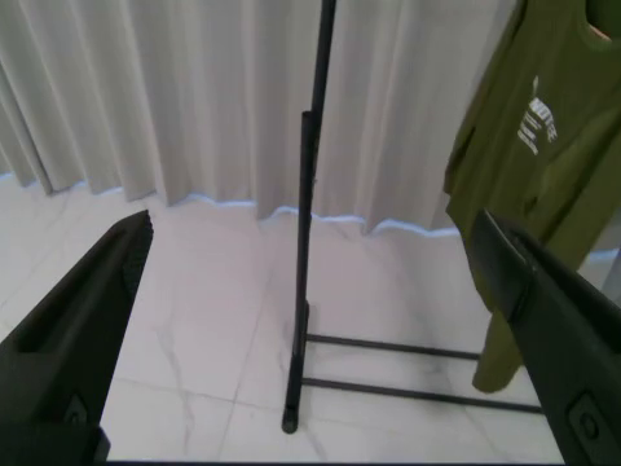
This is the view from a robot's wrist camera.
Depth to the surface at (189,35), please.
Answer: 1.31 m.
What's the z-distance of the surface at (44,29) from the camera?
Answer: 1.29 m.
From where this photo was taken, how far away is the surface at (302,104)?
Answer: 1.44 m.
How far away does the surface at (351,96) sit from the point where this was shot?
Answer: 1.39 m.
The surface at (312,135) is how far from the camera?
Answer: 0.74 m.
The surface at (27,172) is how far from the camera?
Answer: 1.70 m.
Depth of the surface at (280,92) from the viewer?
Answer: 1.41 m.
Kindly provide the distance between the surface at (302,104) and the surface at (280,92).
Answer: 0.09 m.
